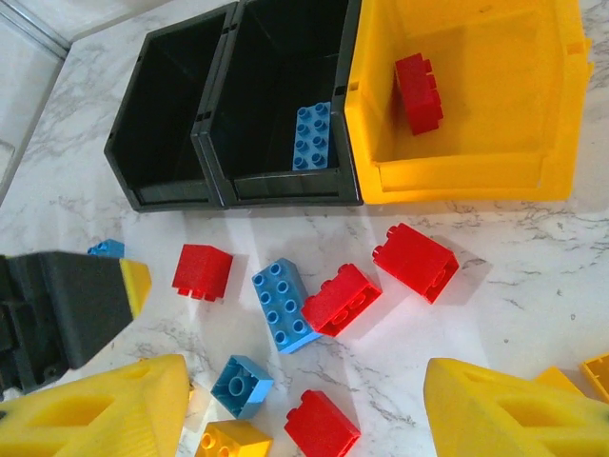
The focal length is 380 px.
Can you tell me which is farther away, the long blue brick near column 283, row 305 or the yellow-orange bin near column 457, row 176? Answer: the long blue brick
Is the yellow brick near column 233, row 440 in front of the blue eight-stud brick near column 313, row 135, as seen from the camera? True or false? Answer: true
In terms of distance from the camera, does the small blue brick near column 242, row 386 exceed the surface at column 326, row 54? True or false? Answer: false
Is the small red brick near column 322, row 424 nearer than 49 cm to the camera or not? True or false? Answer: true
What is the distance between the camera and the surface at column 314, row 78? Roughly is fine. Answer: The depth is 36 cm.
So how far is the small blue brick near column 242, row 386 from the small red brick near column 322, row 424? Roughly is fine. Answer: It comes to 7 cm.
